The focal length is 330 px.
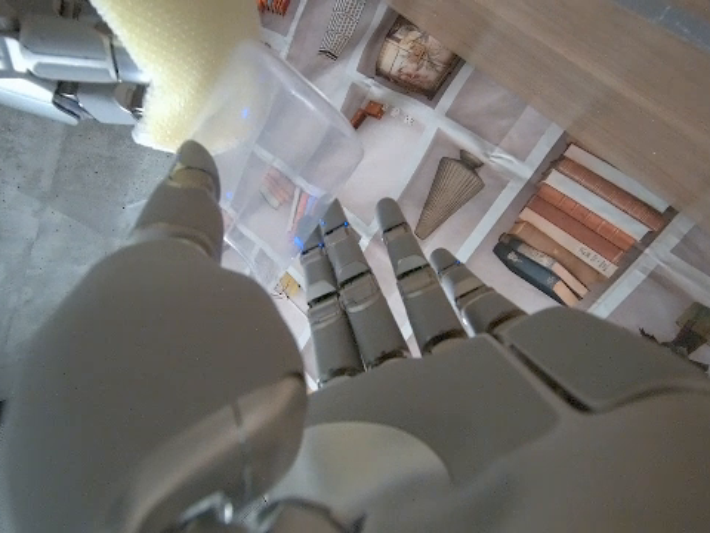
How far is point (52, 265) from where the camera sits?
0.878 metres

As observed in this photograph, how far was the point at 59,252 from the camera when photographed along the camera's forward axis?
87.1 centimetres

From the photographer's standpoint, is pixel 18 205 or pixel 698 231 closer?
pixel 698 231

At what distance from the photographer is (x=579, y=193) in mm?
429

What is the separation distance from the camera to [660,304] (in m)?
0.393

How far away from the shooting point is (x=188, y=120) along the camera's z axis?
14.1 centimetres

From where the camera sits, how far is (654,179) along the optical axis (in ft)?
1.194

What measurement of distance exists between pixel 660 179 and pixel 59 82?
0.509m

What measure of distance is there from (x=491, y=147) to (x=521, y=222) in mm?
107

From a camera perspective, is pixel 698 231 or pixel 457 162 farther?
pixel 457 162

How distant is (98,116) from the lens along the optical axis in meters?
0.189

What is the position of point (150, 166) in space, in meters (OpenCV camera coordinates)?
(-0.582, -0.259, 0.923)

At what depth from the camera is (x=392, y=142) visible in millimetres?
552

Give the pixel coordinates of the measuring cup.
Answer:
(287, 125)

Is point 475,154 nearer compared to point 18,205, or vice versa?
point 475,154

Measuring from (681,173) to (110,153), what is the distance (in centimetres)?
106.7

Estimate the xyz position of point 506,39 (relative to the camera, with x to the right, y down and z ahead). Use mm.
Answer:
(153, -211, 344)

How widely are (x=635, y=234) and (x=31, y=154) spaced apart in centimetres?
109.5
